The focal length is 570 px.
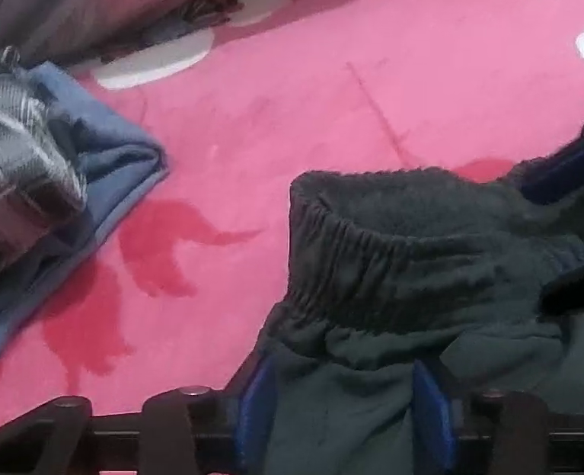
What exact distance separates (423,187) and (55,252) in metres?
0.15

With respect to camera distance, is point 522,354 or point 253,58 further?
point 253,58

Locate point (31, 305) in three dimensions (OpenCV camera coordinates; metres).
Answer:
(-0.104, 0.027, 0.210)

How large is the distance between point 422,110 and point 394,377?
0.18 metres

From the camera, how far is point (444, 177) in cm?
19.1

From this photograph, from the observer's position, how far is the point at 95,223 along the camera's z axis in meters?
0.24

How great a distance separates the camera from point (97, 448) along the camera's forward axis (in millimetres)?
91

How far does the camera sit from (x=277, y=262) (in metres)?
0.22

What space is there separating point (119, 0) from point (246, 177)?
198 mm

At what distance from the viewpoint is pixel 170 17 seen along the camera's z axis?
42.8cm

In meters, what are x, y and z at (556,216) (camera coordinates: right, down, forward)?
(0.093, -0.008, 0.187)

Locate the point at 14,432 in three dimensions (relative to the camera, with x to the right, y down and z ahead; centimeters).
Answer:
(-4.7, 3.2, 8.4)

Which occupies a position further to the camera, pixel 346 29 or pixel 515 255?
pixel 346 29

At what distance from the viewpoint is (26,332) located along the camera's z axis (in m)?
0.20

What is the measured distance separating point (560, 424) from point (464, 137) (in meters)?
0.20

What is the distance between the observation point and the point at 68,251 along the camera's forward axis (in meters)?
0.23

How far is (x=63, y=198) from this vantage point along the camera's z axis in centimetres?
20.0

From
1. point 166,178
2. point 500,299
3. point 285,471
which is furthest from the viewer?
point 166,178

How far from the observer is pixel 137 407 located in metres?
0.17

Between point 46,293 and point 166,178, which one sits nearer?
point 46,293

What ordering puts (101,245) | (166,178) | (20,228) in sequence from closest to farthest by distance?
(20,228), (101,245), (166,178)

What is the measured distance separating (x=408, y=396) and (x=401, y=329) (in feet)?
0.07

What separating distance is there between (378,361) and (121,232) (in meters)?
0.14
